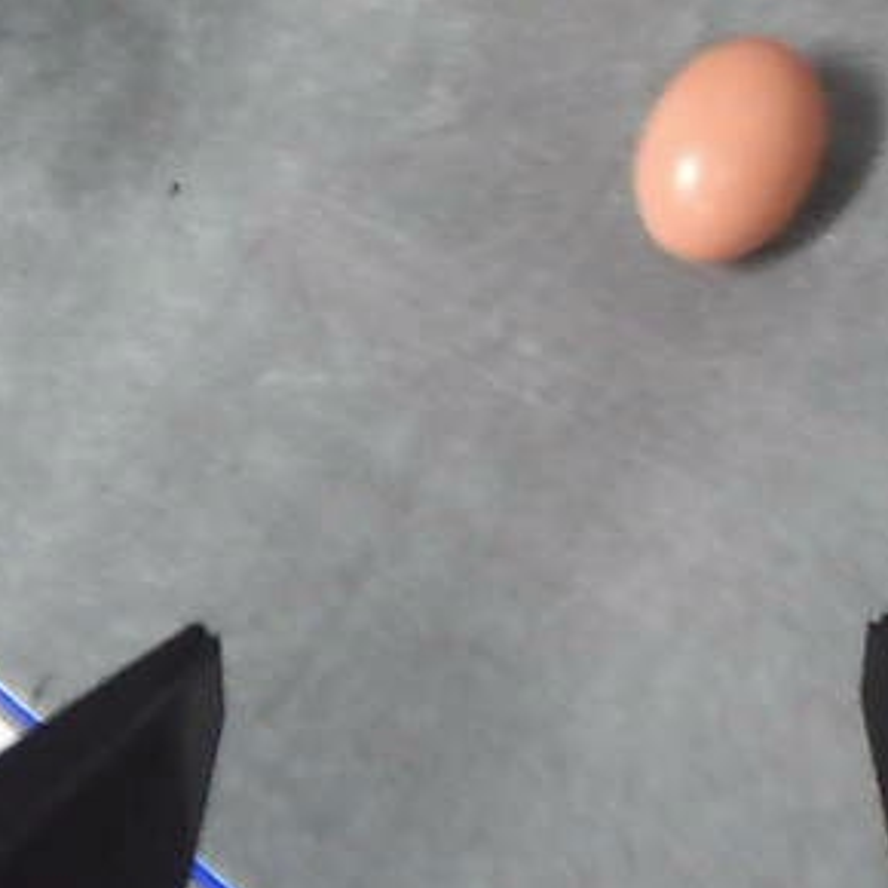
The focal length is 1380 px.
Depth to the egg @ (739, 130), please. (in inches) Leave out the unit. 13.0
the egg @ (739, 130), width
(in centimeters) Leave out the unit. 4.3
